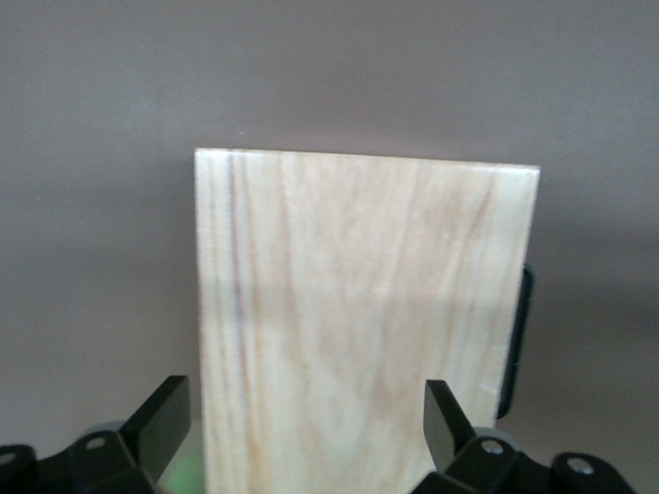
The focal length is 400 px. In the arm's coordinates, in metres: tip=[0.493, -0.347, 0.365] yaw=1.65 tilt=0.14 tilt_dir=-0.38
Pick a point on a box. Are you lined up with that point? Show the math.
Box: at (365, 309)
Spot straight below the gripper: (332, 285)
Gap right in the picture ≈ 0.026 m
Gap up in the picture ≈ -0.020 m
Picture right, in the arm's axes = (cos(yaw), sin(yaw)) = (cos(1.65), sin(1.65)) = (-0.079, 0.997)
Picture up, in the arm's axes = (-sin(yaw), cos(yaw)) = (-0.997, -0.079)
Move = gap right × picture right + gap up × picture up = 0.026 × (-0.079, 0.997) + (-0.020) × (-0.997, -0.079) = (0.018, 0.028) m
Goal = tip + move = (0.493, -0.347) + (0.018, 0.028) = (0.511, -0.319) m
Length of the move = √(0.018² + 0.028²) = 0.033 m
Lined up (within 0.02 m)? 0.033 ≥ 0.02, so no
